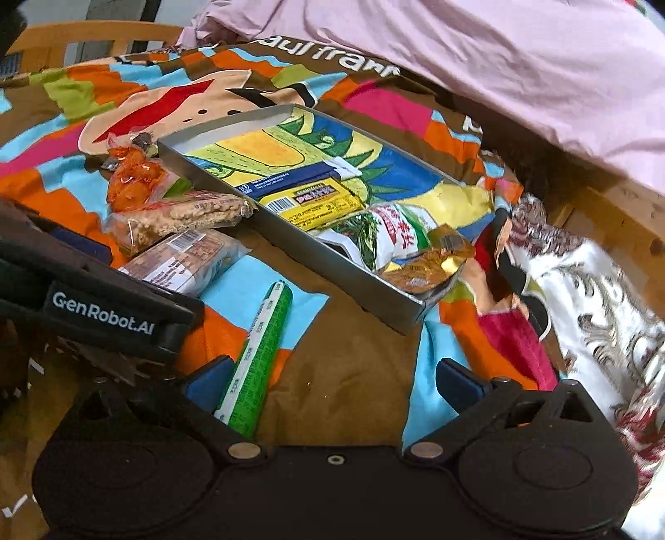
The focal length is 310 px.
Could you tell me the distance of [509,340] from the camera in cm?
18.9

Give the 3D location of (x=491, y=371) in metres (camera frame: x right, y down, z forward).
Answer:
(0.088, 0.048, 0.156)

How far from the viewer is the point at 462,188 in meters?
0.367

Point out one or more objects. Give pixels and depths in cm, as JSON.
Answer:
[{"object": "green sausage stick", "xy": [260, 357], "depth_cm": 14.2}]

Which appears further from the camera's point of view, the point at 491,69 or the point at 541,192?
the point at 541,192

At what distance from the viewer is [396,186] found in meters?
0.379

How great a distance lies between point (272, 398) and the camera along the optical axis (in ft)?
0.427

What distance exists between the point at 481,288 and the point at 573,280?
9.9 cm

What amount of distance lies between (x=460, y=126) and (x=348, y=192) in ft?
1.114

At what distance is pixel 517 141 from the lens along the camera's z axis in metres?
0.625

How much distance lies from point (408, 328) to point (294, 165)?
254mm

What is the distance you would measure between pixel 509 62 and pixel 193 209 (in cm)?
60.5

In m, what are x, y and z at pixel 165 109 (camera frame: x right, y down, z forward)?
(-0.262, -0.270, 0.365)

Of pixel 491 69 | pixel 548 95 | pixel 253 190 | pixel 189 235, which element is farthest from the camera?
pixel 491 69

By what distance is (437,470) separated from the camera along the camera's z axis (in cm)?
5.0

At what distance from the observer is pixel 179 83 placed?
40.2 centimetres

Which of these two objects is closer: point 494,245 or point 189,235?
point 189,235

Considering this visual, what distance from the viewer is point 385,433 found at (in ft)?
0.443
